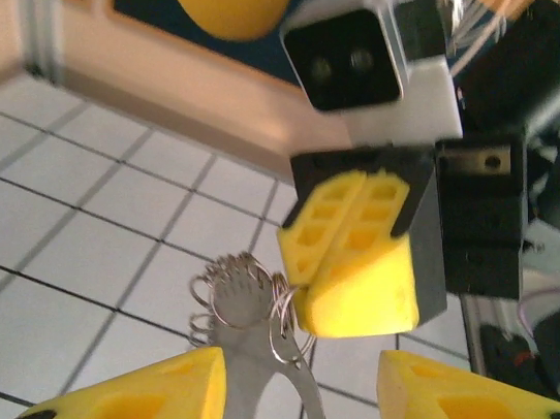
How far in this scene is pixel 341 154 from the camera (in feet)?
0.61

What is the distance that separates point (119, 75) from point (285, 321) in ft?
2.14

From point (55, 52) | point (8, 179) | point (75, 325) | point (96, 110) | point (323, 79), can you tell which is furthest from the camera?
point (55, 52)

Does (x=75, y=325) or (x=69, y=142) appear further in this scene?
(x=69, y=142)

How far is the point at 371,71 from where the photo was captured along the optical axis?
0.16 m

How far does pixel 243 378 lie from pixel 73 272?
13.71 inches

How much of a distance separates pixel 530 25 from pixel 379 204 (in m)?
0.15

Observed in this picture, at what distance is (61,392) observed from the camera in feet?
1.09

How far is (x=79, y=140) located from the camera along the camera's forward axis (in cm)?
54.8

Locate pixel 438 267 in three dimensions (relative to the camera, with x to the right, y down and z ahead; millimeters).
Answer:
(59, 22, 149)

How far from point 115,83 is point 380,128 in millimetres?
608

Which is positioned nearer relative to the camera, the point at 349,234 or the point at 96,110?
the point at 349,234

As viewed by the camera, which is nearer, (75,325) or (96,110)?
(75,325)

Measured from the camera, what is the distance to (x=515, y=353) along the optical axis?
19.81 inches

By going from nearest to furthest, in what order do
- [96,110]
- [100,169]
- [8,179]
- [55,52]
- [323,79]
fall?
[323,79], [8,179], [100,169], [96,110], [55,52]

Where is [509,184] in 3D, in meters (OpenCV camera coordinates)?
(0.093, -0.010, 0.161)

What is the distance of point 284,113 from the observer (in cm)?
64.9

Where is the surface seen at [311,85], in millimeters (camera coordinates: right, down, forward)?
(13, -52, 173)

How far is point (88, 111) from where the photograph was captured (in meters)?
0.60

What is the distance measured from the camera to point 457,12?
15.5 centimetres

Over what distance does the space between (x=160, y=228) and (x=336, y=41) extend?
379mm

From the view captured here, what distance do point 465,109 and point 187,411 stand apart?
21.8cm

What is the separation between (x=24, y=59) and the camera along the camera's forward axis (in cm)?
64.7
